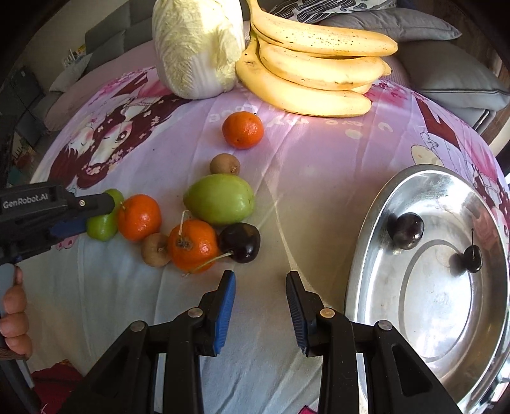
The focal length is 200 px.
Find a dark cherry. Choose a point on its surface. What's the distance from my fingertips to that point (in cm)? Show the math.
Where the fingertips would meet: at (260, 278), depth ~ 12.9 cm
Dark cherry: at (239, 242), depth ~ 12.5 cm
Forward = object depth - fingertip depth = 12.5 - 12.9 = -0.4 cm
Right of the fingertips ~ -1.3 cm
Down from the fingertips ~ -2.5 cm
Straight-line distance = sqrt(forward**2 + right**2 + down**2) = sqrt((-0.4)**2 + (-1.3)**2 + (-2.5)**2) = 2.8 cm
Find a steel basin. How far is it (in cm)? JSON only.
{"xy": [357, 271], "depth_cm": 9.9}
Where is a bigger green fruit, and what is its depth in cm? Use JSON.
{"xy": [220, 199], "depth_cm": 12.9}
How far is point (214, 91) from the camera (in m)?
0.202
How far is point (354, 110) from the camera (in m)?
0.181
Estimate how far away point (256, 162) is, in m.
0.168
